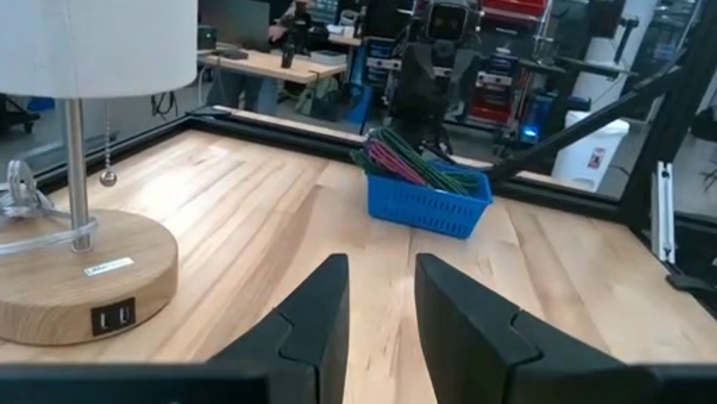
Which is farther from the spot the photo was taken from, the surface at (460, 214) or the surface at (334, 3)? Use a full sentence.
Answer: Comparing the surface at (460, 214) with the surface at (334, 3), the object at greater depth is the surface at (334, 3).
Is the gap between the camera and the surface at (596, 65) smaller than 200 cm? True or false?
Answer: false
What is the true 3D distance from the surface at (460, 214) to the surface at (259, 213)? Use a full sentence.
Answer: The actual distance between the surface at (460, 214) and the surface at (259, 213) is close to 23.6 cm.
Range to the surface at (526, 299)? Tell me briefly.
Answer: The surface at (526, 299) is at a depth of 45.9 cm.
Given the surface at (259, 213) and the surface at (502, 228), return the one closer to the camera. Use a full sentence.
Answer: Between the surface at (259, 213) and the surface at (502, 228), the lens is nearest to the surface at (259, 213).
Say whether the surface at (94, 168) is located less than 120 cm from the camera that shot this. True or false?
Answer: true
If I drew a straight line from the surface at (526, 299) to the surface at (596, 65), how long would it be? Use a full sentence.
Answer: The 3D distance between the surface at (526, 299) and the surface at (596, 65) comes to 390.4 cm.
